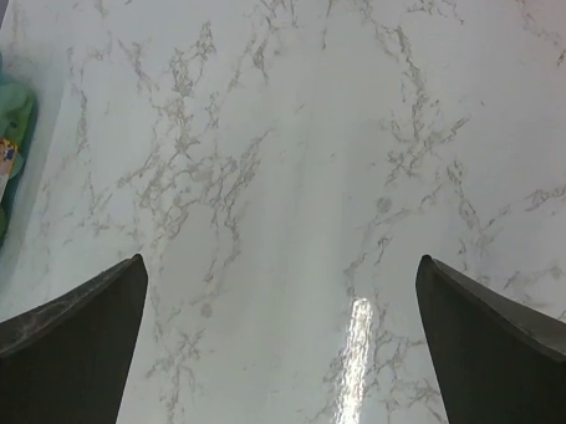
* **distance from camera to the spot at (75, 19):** 26.5 inches
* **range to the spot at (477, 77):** 15.2 inches
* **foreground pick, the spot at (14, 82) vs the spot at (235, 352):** the spot at (235, 352)
